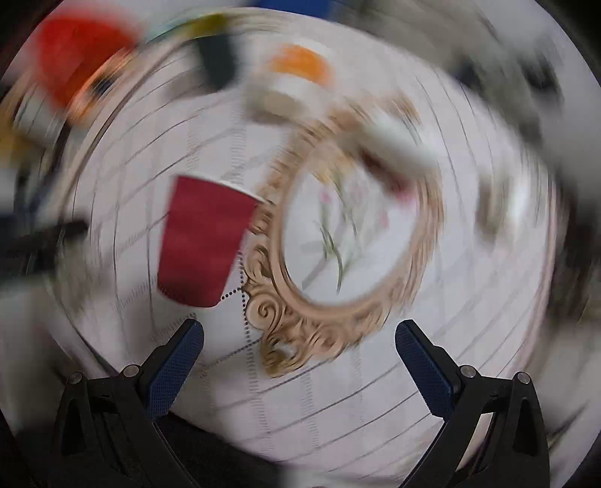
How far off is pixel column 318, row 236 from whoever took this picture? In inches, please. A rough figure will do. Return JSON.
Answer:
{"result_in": 10}
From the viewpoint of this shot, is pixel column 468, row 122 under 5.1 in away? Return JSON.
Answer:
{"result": false}
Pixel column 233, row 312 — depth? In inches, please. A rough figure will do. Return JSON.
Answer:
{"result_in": 9}
